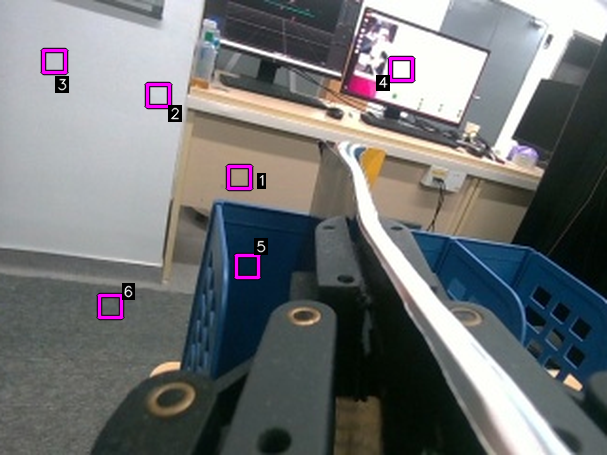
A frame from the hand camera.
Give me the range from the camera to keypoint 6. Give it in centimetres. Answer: 140
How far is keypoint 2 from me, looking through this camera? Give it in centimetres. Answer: 128
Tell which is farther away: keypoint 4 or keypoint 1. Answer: keypoint 4
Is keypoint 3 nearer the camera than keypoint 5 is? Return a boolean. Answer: False
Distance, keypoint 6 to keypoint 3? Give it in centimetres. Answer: 77
